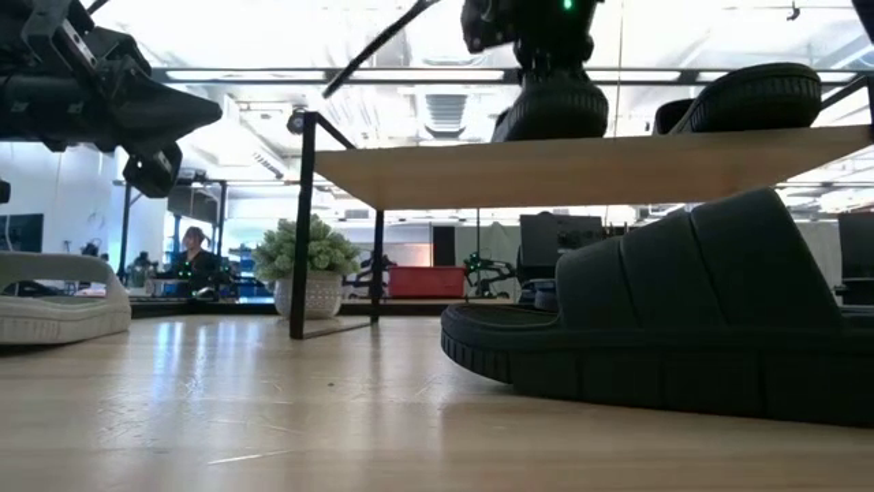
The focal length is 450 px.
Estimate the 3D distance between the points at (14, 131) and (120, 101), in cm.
9.7
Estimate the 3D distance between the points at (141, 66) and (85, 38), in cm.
4.7
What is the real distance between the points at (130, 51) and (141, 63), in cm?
1.7
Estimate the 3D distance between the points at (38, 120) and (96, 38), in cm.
9.1
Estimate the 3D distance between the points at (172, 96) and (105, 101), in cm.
5.1
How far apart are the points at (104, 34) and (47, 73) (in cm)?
10.7
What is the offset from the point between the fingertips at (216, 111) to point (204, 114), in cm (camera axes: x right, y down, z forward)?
-0.6, 0.5, -0.9
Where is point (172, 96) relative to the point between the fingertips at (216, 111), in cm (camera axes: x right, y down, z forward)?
-3.1, -0.9, -1.4
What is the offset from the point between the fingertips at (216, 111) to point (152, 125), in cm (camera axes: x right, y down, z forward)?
-4.5, 1.8, -2.1
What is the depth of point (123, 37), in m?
0.404
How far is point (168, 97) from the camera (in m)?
0.385
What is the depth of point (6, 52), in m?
0.379
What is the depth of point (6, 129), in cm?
36.9
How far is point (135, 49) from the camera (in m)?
0.424
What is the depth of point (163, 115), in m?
0.377
